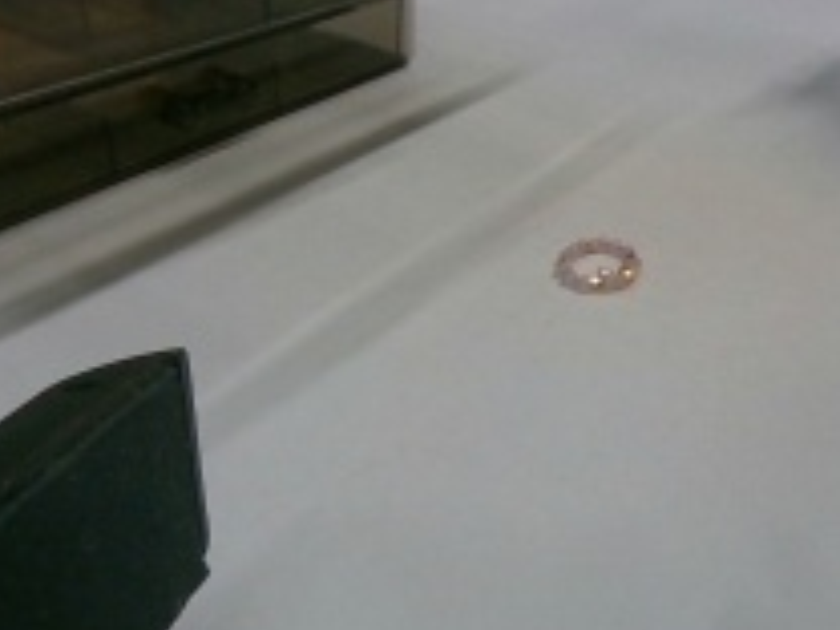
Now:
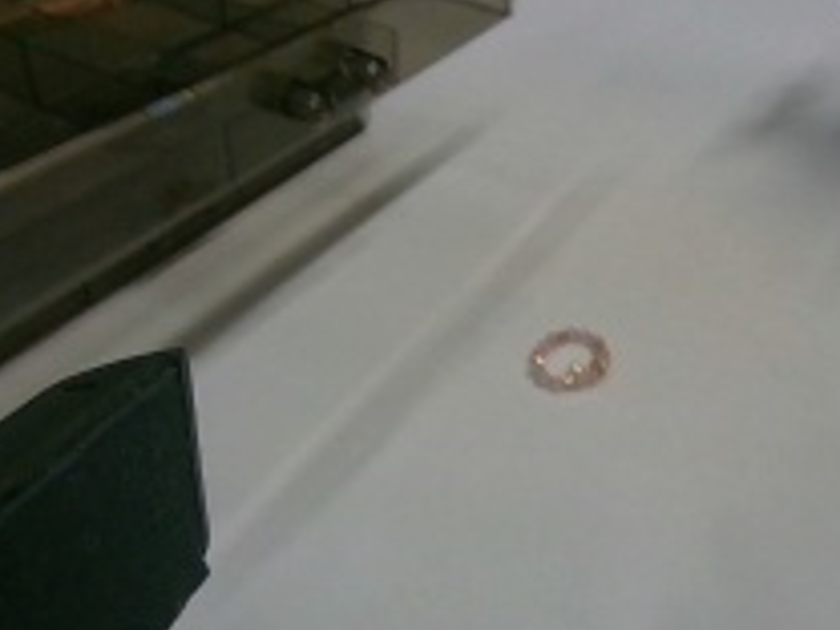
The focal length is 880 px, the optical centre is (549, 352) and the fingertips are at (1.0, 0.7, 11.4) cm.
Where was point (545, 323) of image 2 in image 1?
[576, 233]
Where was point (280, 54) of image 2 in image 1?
out of view
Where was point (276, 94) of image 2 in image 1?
out of view
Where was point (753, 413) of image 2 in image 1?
[785, 328]
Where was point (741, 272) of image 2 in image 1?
[776, 208]
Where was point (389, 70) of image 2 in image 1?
out of view
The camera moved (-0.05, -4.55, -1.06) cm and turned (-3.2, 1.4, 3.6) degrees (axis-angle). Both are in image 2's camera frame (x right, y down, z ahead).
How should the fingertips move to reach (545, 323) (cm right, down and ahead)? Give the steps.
Match in image 1: (576, 233)
Lens distortion: small
Without the rotation = (576, 233) rotated by (3.2, -1.4, -3.6) degrees = (546, 182)
Shift in y = 182 - 323 = -141 px
Pixels from centre = 182 - 352 = -170 px
Depth = (focal length * move down - pixels from centre * move ahead) / shift = (880 * (-4.55) - (-170) * (-1.06)) / (-141) = (-4004 - 180.2) / (-141) = -4184.2 / (-141) = 29.7 cm
Right of the camera = (x - centre x) * depth / focal length = (545 - 549) * 29.7 / 880 = -0.1 cm
Down from the camera = (y - centre y) * depth / focal length = (323 - 352) * 29.7 / 880 = -1.0 cm
Offset = (right, down, depth) - fingertips = (-0.1, -1.0, 29.7) - (1.0, 0.7, 11.4) = (-1.1, -1.7, 18.3) cm
Between the fingers? no
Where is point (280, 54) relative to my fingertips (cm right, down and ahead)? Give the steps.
Match in image 1: out of view, so can't triangulate
Depth by eye: about 21.4 cm
Right of the camera = (x - centre x) * depth / focal length = (280 - 549) * 21.4 / 880 = -6.5 cm
Down from the camera = (y - centre y) * depth / focal length = (54 - 352) * 21.4 / 880 = -7.2 cm
Offset = (right, down, depth) - fingertips = (-6.5, -7.2, 21.4) - (1.0, 0.7, 11.4) = (-7.5, -7.9, 10.0) cm
Between the fingers? no
